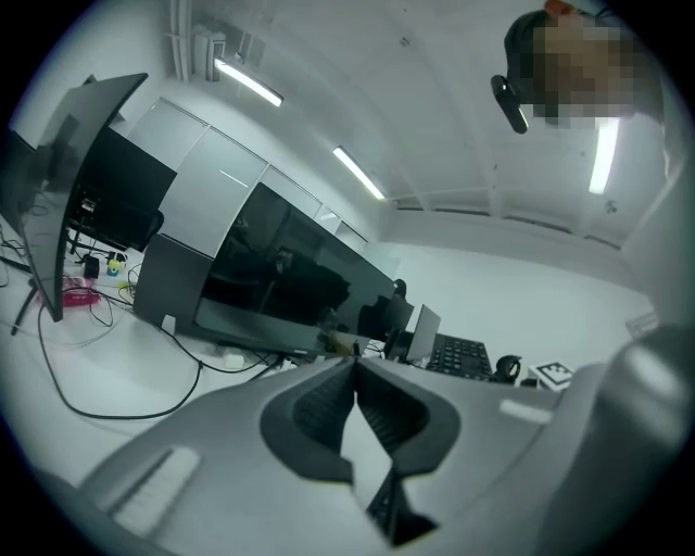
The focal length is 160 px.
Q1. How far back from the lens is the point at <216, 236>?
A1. 2.082 metres from the camera.

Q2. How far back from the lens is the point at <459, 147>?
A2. 1.808 metres from the camera.

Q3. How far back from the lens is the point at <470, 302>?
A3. 2.282 metres from the camera.

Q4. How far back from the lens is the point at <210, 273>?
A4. 0.291 metres from the camera.

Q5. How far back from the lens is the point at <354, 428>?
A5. 0.371 metres from the camera.

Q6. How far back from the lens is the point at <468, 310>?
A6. 2.262 metres from the camera.

